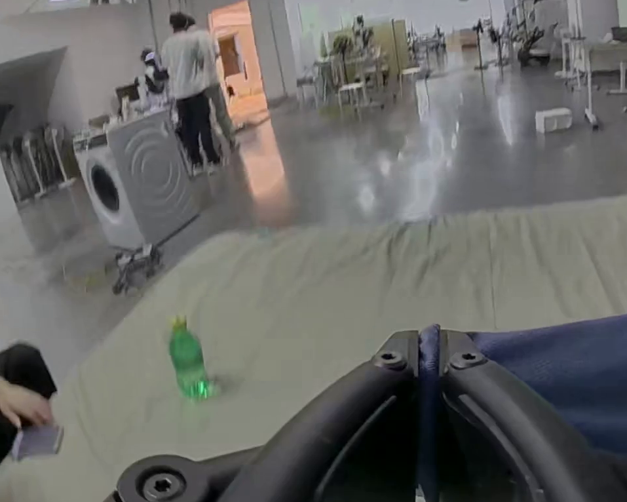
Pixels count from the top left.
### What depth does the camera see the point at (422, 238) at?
Somewhere near 91.5 centimetres.

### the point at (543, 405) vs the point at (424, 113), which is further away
The point at (424, 113) is the more distant one.

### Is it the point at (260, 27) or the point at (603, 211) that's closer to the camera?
The point at (603, 211) is closest.

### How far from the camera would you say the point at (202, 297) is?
About 95.5 centimetres from the camera.

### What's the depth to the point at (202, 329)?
Roughly 83.6 centimetres from the viewpoint.

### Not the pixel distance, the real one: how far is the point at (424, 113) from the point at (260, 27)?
My estimate is 418.5 centimetres.

